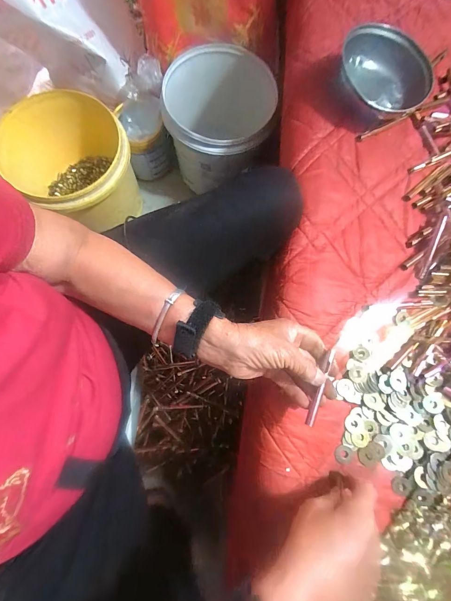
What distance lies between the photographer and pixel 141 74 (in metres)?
0.724

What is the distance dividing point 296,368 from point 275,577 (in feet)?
0.548

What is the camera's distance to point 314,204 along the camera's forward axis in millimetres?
403

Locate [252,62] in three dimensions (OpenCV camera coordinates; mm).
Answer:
(71, -619, 727)

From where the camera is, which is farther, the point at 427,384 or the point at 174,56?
the point at 174,56

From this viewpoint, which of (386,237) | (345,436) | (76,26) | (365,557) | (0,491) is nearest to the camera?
(0,491)

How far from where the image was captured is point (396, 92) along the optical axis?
0.447 metres

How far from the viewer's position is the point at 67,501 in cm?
31.4

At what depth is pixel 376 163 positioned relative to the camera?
1.398ft

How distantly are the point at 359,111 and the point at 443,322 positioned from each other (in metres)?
0.320

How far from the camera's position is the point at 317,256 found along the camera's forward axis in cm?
39.4

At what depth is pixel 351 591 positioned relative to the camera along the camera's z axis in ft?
0.757

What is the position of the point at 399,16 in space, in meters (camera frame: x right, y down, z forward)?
(0.300, -0.490, 0.480)

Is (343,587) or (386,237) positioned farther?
(386,237)

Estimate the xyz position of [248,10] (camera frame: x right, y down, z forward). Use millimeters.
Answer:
(51, -647, 622)

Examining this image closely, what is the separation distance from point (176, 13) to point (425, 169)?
69.0 centimetres

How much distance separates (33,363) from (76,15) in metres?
0.897

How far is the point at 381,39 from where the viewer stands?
40.5 centimetres

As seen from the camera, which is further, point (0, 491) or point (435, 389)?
point (435, 389)

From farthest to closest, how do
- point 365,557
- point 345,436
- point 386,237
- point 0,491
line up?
point 386,237
point 345,436
point 365,557
point 0,491

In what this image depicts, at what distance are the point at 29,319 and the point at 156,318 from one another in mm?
115

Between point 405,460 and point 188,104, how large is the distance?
3.050 ft

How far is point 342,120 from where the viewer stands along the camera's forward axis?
42.1 cm
